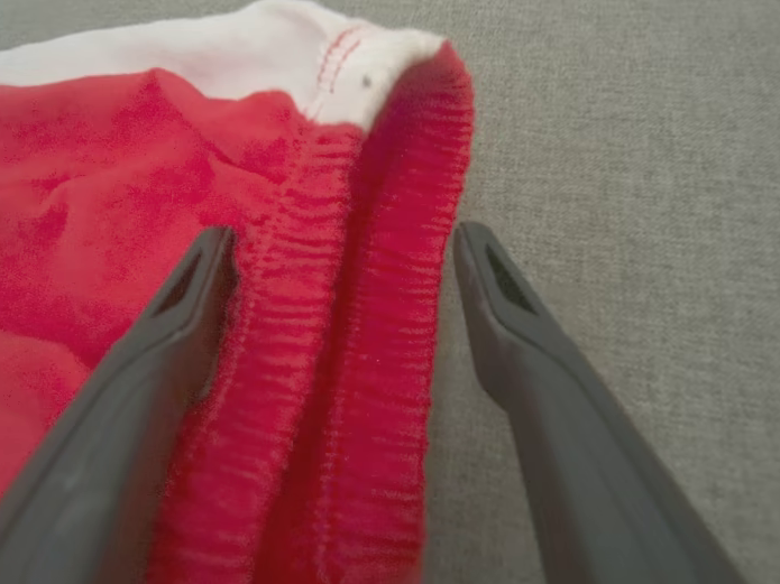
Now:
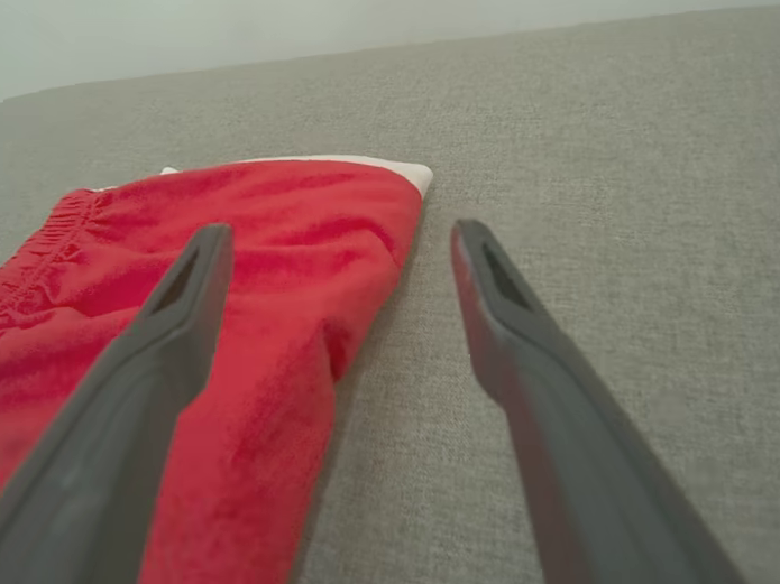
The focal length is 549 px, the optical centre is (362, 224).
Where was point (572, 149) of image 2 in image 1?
[489, 20]
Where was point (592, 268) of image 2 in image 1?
[488, 170]
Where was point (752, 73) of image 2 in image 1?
out of view
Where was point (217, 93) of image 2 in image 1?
out of view
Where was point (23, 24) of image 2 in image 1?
out of view
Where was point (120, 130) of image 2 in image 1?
out of view
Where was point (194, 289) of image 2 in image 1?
on the gripper
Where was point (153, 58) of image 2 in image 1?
out of view
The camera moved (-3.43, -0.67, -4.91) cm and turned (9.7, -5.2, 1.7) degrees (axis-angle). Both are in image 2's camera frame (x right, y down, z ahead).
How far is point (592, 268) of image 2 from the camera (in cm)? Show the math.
Match in image 1: (488, 170)
Lens distortion: small
Without the rotation = (488, 170) rotated by (-9.7, 5.2, -1.7) degrees = (541, 258)
Disparity in x = 541 - 592 = -51 px
Pixels from centre = 541 - 362 = 179 px
Depth = (focal length × move right - pixels from centre × move ahead) / disparity = (549 × (-3.43) - 179 × (-4.91)) / (-51) = (-1883.07 - (-878.89)) / (-51) = -1004.18 / (-51) = 19.7 cm
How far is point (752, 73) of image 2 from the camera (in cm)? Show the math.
Match in image 1: out of view, so can't triangulate
Estimated depth ≈ 25.9 cm
